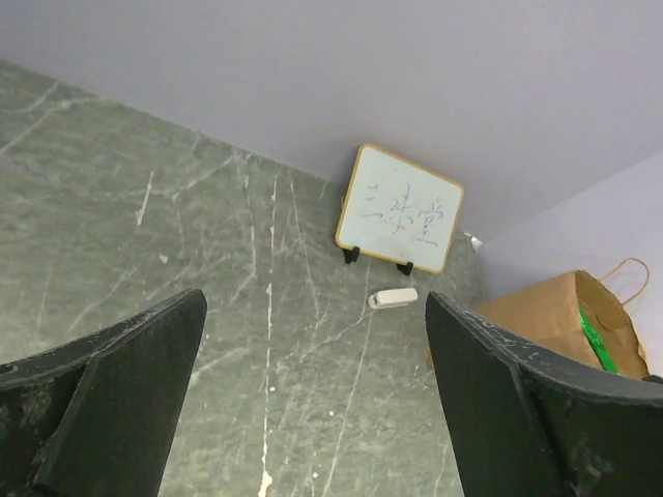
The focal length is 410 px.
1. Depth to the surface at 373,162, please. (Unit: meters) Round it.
Roughly 0.80 m.
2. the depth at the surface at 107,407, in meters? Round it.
Roughly 0.08 m.
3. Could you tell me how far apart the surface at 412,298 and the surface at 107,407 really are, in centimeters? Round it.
Roughly 77 cm.
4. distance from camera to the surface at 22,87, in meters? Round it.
Roughly 0.60 m.
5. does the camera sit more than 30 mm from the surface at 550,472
Yes.
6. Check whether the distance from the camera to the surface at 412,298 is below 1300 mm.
Yes.
